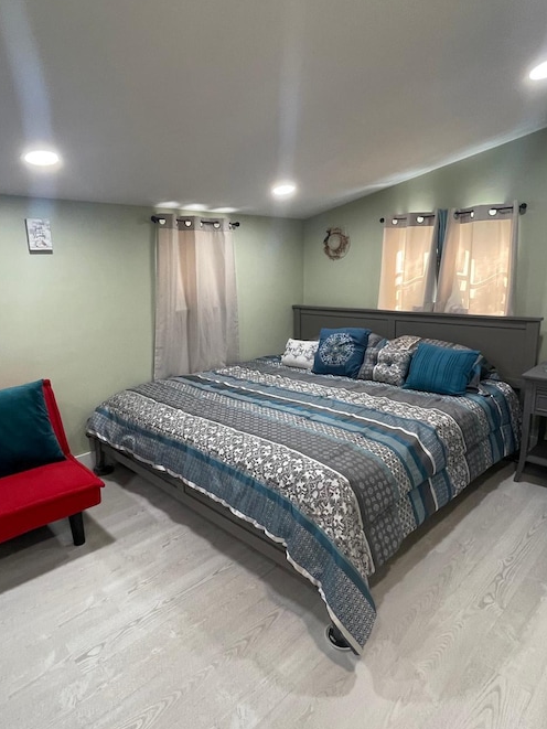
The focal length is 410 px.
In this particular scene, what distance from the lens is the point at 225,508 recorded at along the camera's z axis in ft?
6.72

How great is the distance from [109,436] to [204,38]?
2.28 metres

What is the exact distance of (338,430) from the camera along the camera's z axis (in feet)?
7.27

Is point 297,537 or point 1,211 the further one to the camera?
point 1,211

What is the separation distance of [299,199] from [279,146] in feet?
3.87

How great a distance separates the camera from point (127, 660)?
1558 millimetres

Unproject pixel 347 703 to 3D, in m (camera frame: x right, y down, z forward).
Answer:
(0.25, 1.14, 1.42)

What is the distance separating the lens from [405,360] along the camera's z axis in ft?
10.6

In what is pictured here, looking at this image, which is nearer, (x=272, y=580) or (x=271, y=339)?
(x=272, y=580)

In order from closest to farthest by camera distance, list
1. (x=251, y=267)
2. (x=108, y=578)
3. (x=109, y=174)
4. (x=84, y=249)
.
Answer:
(x=108, y=578) < (x=109, y=174) < (x=84, y=249) < (x=251, y=267)

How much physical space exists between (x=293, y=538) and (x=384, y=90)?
2.07m

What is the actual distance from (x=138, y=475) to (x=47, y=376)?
3.14 feet

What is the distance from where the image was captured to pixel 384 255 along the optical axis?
12.2 ft

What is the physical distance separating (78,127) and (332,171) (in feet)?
5.82

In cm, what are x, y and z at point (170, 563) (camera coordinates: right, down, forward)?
(-53, 101, 208)

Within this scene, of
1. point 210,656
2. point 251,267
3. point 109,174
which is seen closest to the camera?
point 210,656

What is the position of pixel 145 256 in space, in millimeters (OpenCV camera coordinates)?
(-1037, -869, 3209)

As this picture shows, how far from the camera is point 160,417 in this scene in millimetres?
2465

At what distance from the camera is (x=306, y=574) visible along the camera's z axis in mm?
1664

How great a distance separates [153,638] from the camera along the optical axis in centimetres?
165

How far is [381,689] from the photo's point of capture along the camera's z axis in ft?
4.83

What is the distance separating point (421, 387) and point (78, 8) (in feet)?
9.03
